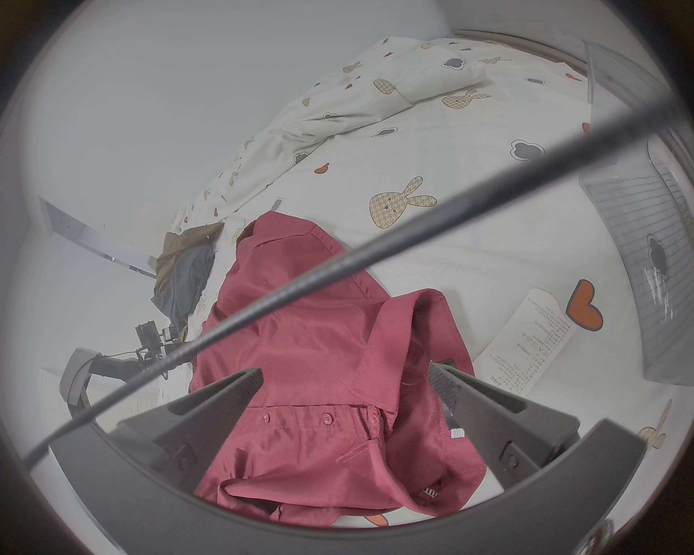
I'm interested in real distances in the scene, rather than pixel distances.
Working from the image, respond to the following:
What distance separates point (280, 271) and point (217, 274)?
1.427ft

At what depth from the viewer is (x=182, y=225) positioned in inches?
36.70

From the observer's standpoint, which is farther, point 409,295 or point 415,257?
point 415,257

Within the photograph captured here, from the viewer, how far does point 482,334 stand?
0.415 ft

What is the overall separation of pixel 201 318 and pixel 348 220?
511mm

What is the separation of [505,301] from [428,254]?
0.272 feet

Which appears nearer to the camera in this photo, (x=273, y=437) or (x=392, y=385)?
(x=392, y=385)

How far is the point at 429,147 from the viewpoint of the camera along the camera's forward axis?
22.1 centimetres

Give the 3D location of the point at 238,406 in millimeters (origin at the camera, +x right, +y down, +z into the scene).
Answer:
(-48, 58, 67)

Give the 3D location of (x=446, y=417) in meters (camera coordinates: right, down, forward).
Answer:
(0.073, 0.101, 0.106)

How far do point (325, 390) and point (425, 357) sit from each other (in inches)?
4.04

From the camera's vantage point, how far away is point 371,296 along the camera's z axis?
0.18m

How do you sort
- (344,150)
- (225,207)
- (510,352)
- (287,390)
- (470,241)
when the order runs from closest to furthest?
1. (510,352)
2. (470,241)
3. (287,390)
4. (344,150)
5. (225,207)

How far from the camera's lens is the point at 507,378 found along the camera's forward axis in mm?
104

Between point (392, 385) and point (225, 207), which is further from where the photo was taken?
point (225, 207)

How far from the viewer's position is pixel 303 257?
19.7cm

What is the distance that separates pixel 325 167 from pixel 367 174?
0.12 metres

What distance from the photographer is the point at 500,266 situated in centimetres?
13.4

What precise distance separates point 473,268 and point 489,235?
3.8cm

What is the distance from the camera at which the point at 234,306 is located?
234mm

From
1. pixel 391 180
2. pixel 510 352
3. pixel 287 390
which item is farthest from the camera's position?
pixel 391 180

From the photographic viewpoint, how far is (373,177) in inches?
10.15

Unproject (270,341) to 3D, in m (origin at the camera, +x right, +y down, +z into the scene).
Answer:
(-0.094, 0.078, 0.215)
